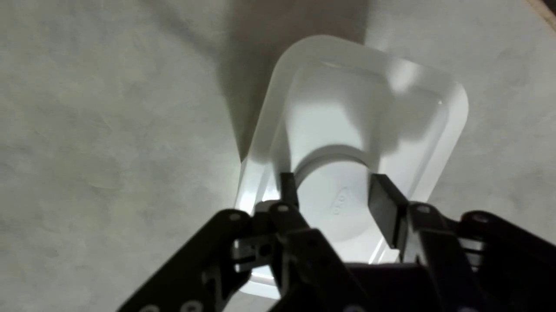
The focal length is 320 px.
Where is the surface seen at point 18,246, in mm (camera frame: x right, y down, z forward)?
(-305, 105, 373)

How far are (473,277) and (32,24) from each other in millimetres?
373

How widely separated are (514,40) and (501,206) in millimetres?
191

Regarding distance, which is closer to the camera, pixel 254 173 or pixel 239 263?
pixel 239 263

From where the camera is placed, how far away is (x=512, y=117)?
340mm

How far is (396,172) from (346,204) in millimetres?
33

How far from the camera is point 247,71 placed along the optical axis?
0.312m

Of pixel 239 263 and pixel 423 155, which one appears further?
pixel 423 155

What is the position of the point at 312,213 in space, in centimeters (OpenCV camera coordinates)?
(1.8, 3.1, 17.6)

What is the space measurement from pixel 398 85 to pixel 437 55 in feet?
0.629

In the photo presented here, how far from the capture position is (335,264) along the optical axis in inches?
3.43

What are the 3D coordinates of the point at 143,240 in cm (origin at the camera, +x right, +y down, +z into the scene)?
(-16.1, 9.9, 37.9)

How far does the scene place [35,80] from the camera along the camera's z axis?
0.306 meters

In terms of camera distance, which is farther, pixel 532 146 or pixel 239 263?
pixel 532 146

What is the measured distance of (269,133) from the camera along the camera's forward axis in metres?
0.164

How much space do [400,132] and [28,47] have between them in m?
0.333

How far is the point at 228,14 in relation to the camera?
11.50 inches

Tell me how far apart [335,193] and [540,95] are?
0.300 metres

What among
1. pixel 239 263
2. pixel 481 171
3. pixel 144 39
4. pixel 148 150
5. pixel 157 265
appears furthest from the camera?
pixel 157 265

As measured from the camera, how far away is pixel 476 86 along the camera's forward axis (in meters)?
0.326

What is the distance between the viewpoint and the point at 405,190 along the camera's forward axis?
0.603 feet

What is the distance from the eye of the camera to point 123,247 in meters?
0.381

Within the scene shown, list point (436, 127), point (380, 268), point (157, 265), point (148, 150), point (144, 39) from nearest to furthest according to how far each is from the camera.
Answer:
point (380, 268)
point (436, 127)
point (144, 39)
point (148, 150)
point (157, 265)
